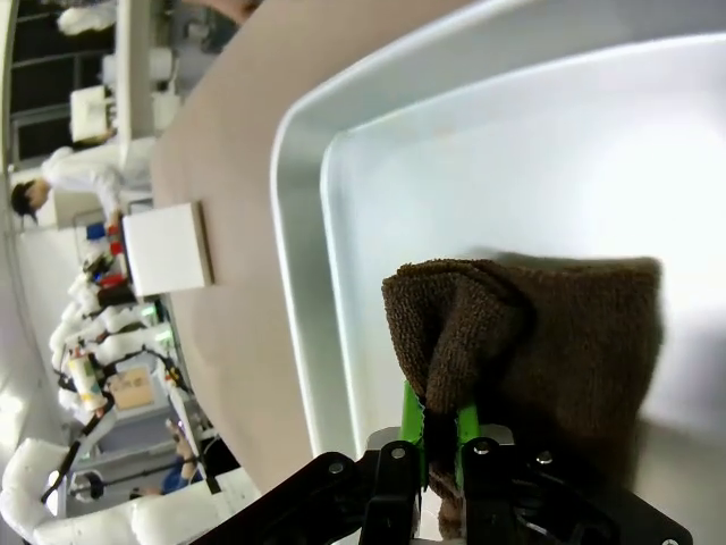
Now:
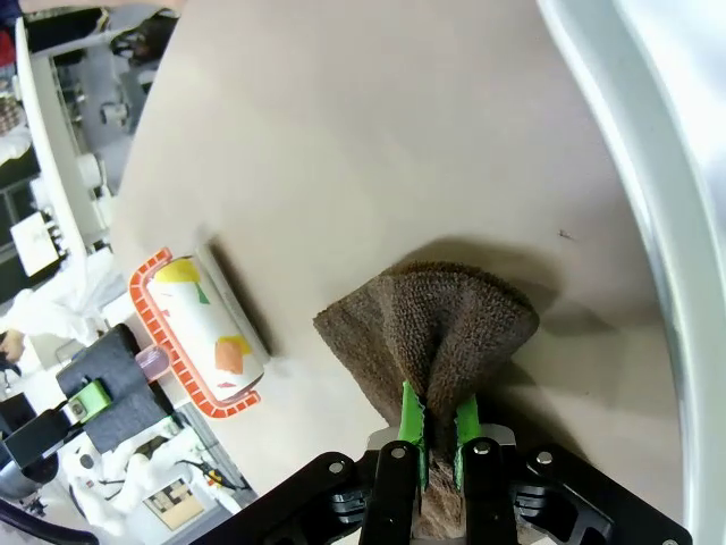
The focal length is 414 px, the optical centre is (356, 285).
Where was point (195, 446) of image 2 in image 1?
[166, 341]
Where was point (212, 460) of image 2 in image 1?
[176, 358]
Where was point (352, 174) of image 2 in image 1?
[252, 208]
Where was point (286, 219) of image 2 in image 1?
[230, 213]
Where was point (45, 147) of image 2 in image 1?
[128, 43]
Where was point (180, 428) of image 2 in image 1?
[160, 321]
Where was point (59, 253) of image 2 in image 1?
[110, 128]
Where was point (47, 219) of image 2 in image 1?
[110, 93]
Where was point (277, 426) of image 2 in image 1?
[208, 332]
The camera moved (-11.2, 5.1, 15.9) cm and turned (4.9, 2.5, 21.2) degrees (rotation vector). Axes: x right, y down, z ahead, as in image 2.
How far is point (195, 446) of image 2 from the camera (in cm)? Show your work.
In image 1: (166, 341)
Lens distortion: too large to triangulate
Estimated depth: about 182.0 cm
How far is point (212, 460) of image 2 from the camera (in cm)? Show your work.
In image 1: (176, 358)
Lens distortion: too large to triangulate
Estimated depth: about 182.5 cm
